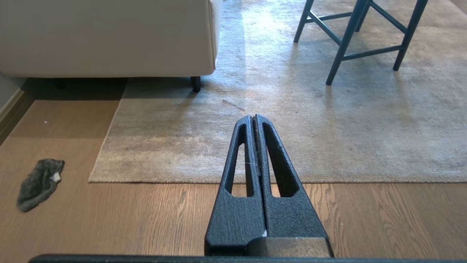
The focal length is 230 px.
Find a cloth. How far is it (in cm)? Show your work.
Location: (39, 183)
Edge pixels: (27, 175), (52, 193)
Size in pixels = sqrt((52 - 27)^2 + (193 - 175)^2) = 31 px
Actual size ≈ 10.0 cm
Depth = focal length * actual size / size in pixels = 230 * 10.0 / 31 = 74.2 cm
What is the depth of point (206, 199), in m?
0.778
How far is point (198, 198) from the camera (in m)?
0.780
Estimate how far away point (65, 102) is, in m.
1.044
